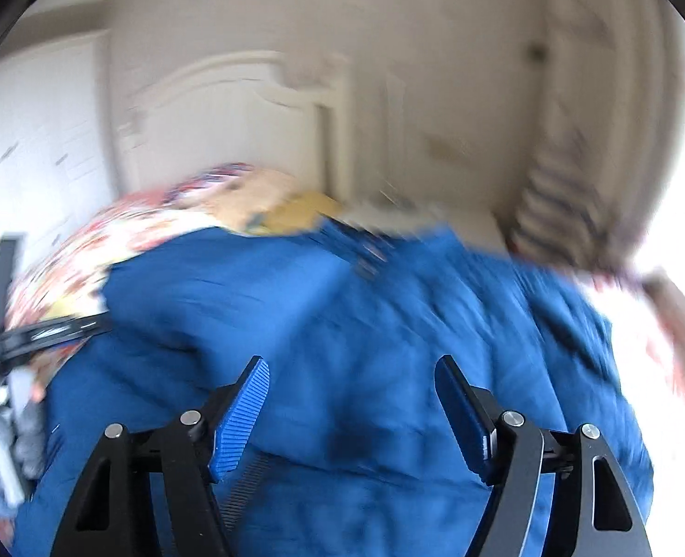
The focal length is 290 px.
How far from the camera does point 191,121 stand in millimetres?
1105

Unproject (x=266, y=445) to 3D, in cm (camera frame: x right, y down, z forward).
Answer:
(-4.8, 10.3, 15.1)

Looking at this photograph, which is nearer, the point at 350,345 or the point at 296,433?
the point at 296,433

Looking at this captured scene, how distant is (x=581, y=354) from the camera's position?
16.6cm

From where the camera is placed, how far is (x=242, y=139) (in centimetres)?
108.2

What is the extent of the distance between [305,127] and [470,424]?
1.120 m

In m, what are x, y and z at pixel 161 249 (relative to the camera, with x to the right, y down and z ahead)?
(-0.191, -0.032, 0.258)

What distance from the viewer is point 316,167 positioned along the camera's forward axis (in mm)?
1055

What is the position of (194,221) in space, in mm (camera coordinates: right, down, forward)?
(-276, -108, 477)

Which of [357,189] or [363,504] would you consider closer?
[363,504]

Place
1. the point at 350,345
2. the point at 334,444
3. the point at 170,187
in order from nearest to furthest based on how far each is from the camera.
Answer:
the point at 334,444 < the point at 350,345 < the point at 170,187

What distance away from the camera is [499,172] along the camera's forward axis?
85.5 cm

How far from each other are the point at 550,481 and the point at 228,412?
0.571 feet

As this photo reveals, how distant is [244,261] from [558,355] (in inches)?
10.94

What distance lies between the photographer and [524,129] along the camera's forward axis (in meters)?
0.736

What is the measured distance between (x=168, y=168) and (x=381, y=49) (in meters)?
1.223

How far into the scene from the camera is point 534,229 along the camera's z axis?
2.070 ft

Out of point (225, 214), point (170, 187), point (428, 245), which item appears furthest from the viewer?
point (170, 187)

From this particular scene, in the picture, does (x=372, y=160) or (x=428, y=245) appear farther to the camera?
(x=372, y=160)

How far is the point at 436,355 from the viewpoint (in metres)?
0.187

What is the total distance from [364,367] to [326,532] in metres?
0.115

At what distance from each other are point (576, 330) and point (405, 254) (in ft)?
0.656

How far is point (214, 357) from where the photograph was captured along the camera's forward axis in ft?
0.538
